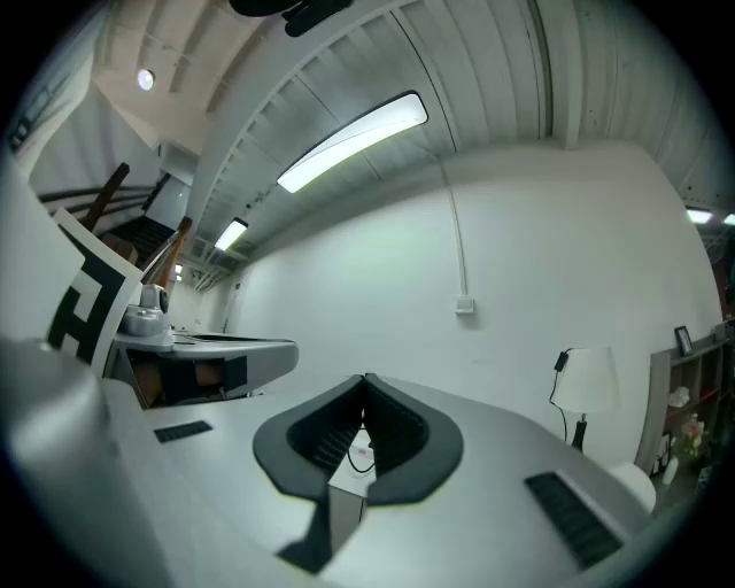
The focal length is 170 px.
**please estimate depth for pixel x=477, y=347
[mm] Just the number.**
714

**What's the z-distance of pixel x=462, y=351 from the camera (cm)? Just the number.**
74.6

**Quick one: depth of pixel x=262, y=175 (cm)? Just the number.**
155.1

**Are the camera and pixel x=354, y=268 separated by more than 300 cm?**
No

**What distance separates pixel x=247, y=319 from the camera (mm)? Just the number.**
2330

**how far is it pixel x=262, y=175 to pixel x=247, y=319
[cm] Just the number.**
200.5

